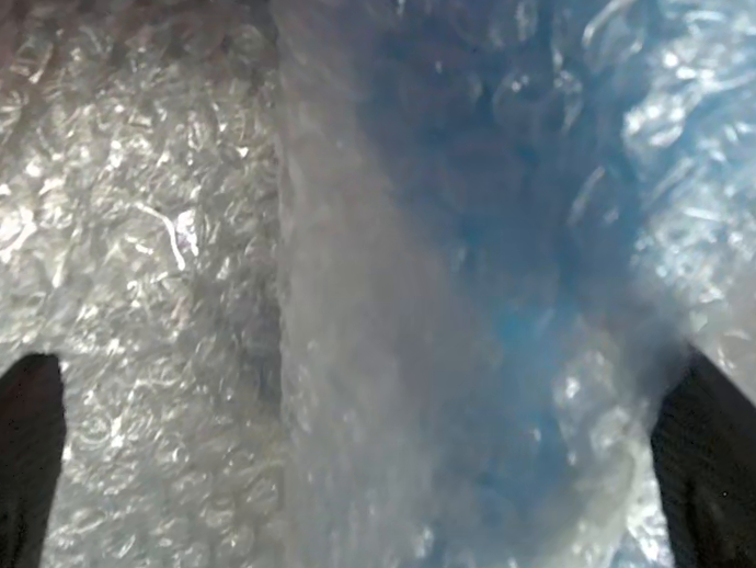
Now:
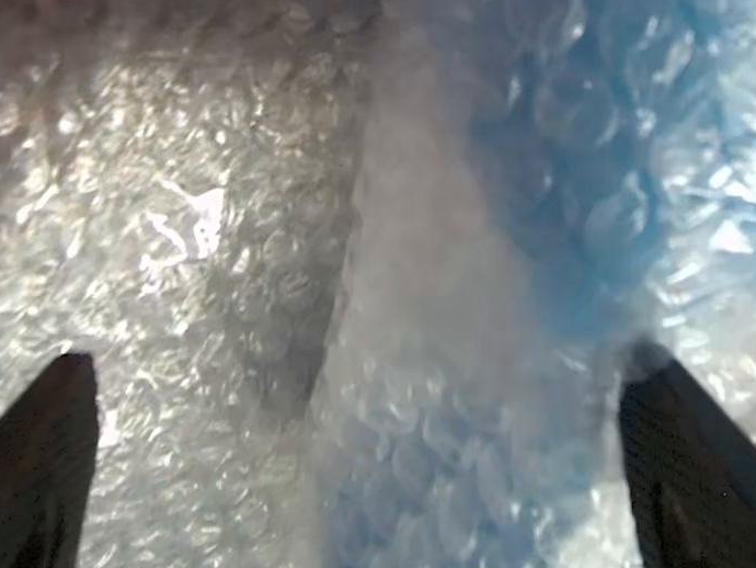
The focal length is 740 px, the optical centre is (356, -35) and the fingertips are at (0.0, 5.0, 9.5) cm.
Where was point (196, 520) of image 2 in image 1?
[209, 506]
